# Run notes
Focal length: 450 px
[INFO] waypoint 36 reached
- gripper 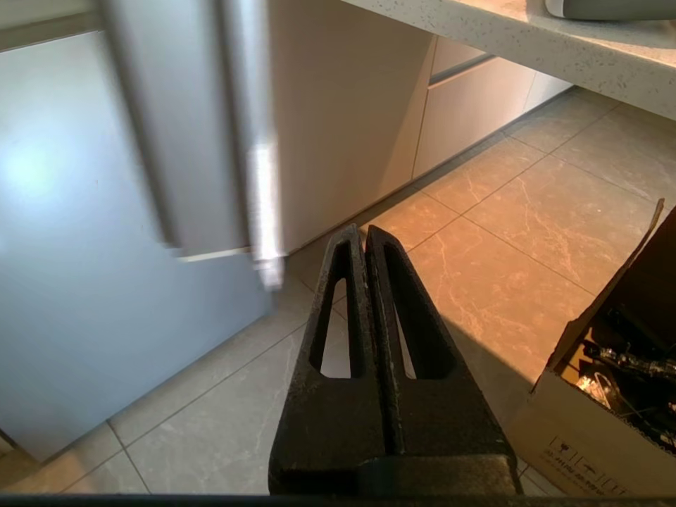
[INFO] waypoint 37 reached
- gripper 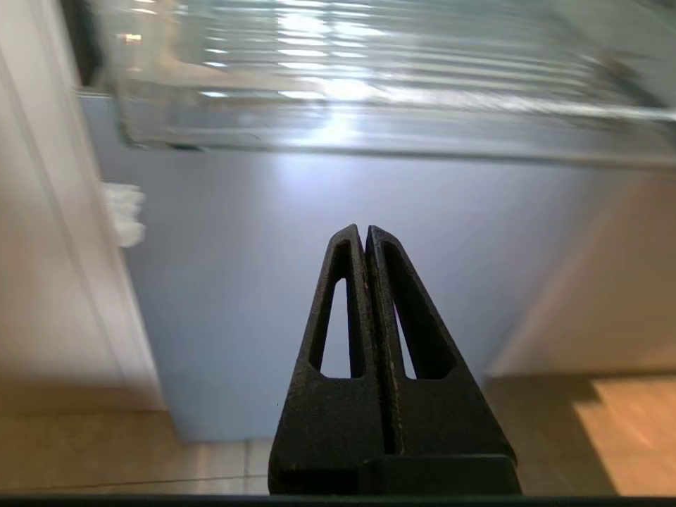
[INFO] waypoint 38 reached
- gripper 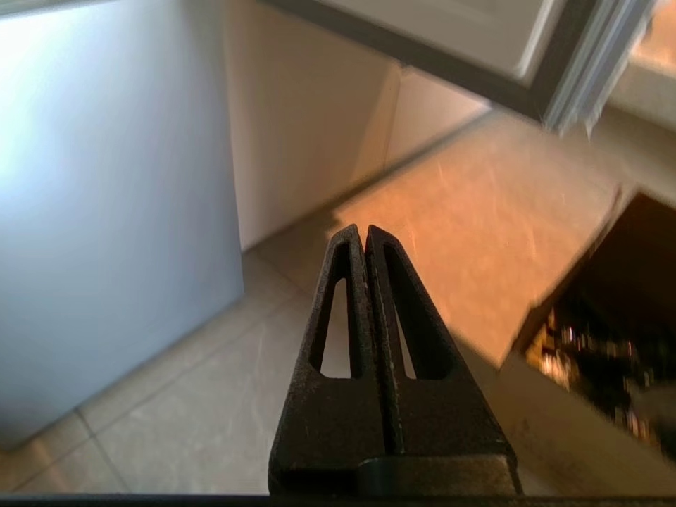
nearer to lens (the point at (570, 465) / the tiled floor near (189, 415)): The point at (570, 465)
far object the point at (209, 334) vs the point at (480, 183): The point at (480, 183)
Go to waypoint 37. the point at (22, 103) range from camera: 19 in
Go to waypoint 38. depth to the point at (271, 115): 39 in
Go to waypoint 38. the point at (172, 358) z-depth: 42 in
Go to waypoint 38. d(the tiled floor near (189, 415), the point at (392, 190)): 37 in
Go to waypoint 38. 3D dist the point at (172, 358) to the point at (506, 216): 44 in
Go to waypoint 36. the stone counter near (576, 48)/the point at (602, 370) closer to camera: The stone counter near (576, 48)
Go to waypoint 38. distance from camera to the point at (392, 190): 61 in
